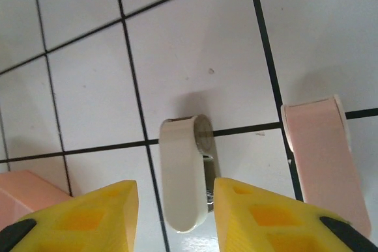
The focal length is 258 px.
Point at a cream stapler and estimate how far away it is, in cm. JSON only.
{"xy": [182, 157], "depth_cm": 14.8}
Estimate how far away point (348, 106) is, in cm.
13.6
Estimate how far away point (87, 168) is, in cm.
23.4
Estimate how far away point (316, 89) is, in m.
0.14
